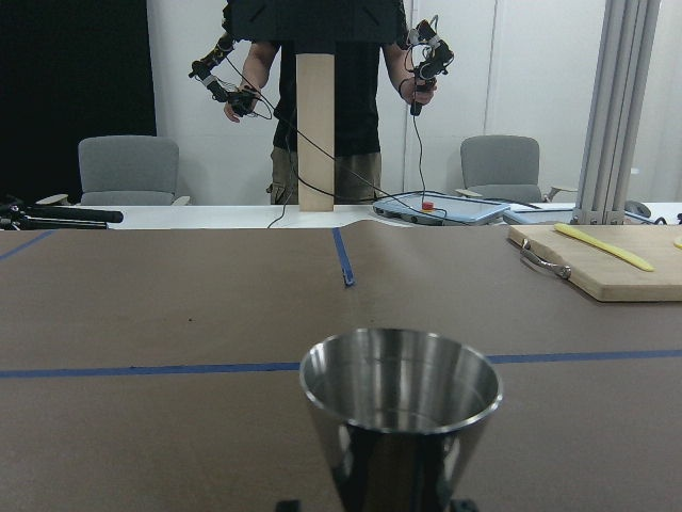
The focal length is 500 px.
pixel <70, 104> vs pixel <212, 212> farther - Pixel <70, 104>
pixel <348, 369> camera range - 0.14m
depth of pixel <167, 150> - 2.22m
camera distance difference pixel <486, 166> vs pixel <632, 364> - 2.15m
camera range to pixel <638, 370> - 0.35m
measured distance pixel <486, 166> to pixel <70, 104> - 1.99m
distance between pixel <632, 364> and pixel <348, 369> - 0.30m
